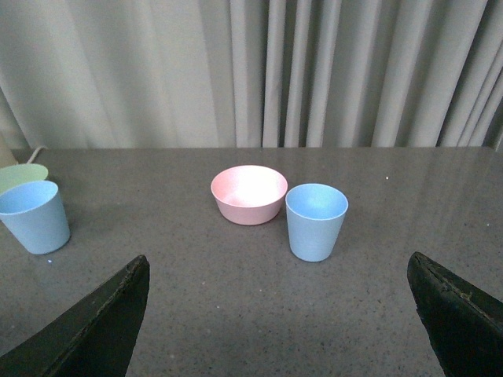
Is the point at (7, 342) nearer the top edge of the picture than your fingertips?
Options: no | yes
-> no
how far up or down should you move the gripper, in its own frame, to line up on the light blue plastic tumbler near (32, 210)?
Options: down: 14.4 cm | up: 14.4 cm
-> down: 14.4 cm
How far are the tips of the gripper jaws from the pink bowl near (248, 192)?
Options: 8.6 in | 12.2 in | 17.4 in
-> 17.4 in
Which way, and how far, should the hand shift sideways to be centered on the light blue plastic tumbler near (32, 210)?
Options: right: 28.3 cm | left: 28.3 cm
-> left: 28.3 cm
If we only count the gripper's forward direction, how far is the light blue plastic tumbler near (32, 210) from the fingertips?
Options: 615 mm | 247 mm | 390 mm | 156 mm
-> 247 mm
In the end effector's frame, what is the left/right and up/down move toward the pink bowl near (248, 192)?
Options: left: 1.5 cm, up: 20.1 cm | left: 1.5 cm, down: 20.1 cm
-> left: 1.5 cm, down: 20.1 cm
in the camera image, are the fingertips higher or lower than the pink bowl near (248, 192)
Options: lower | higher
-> lower
